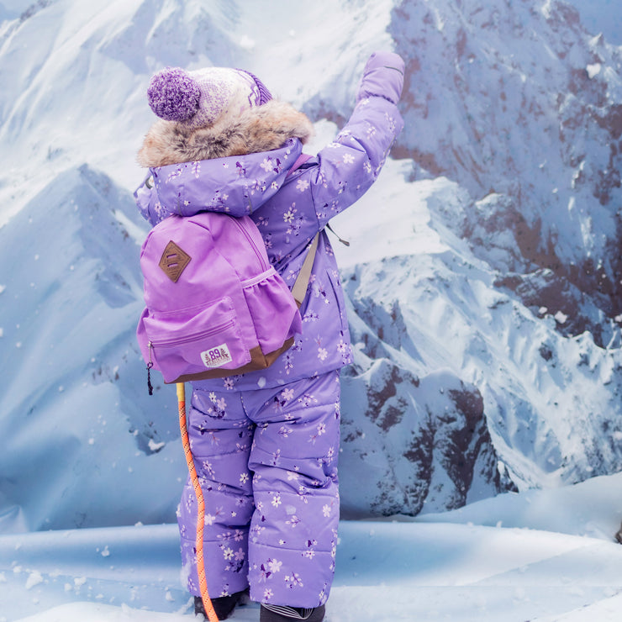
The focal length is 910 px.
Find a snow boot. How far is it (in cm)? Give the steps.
Pixel: (290, 614)
Opposite edges: (260, 613), (324, 614)
Size in pixels = √((324 - 260)² + (614 - 613)²) = 64 px
Actual size ≈ 12.0 cm
Distance = focal length · actual size / size in pixels = 910 · 12.0 / 64 = 170.6 cm
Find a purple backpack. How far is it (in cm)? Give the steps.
Pixel: (213, 299)
Opposite edges: (194, 215), (231, 375)
Size in pixels = √((231 - 194)² + (375 - 215)²) = 164 px
Actual size ≈ 28.8 cm
Distance = focal length · actual size / size in pixels = 910 · 28.8 / 164 = 159.8 cm
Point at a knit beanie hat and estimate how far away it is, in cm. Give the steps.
Pixel: (204, 95)
Opposite edges: (148, 97), (269, 92)
Size in pixels = √((269 - 148)² + (97 - 92)²) = 121 px
Actual size ≈ 21.3 cm
Distance = focal length · actual size / size in pixels = 910 · 21.3 / 121 = 160.2 cm
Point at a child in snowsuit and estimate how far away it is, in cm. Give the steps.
Pixel: (299, 388)
Opposite edges: (249, 73), (270, 619)
Size in pixels = √((270 - 249)² + (619 - 73)²) = 546 px
Actual size ≈ 102.9 cm
Distance = focal length · actual size / size in pixels = 910 · 102.9 / 546 = 171.5 cm
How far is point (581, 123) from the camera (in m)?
2.176
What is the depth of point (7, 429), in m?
2.117
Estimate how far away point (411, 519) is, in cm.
210.3
